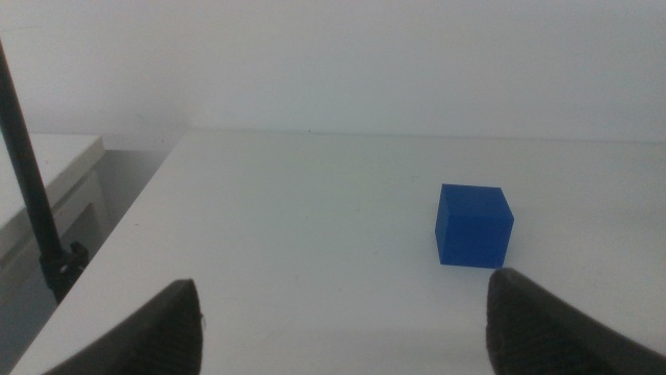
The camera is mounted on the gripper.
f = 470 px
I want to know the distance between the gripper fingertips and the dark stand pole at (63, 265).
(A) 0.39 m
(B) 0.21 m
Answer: (A)
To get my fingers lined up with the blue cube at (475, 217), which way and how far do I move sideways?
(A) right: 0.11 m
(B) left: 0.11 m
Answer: (A)
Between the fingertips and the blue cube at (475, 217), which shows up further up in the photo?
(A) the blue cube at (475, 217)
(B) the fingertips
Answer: (A)
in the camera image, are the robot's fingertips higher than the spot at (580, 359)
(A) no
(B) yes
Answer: (B)
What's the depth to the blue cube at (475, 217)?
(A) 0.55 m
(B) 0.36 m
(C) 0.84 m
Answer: (B)
